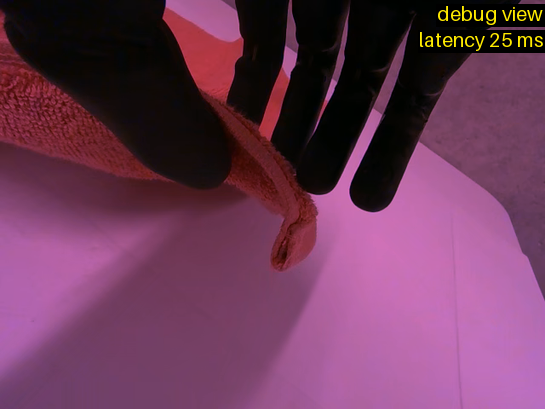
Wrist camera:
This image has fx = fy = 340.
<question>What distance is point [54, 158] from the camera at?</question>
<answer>0.190m</answer>
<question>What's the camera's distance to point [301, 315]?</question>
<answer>0.195m</answer>
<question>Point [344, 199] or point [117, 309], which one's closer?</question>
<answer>point [117, 309]</answer>
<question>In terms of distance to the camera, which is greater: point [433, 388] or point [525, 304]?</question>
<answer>point [525, 304]</answer>
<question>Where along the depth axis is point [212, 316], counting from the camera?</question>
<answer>0.168m</answer>
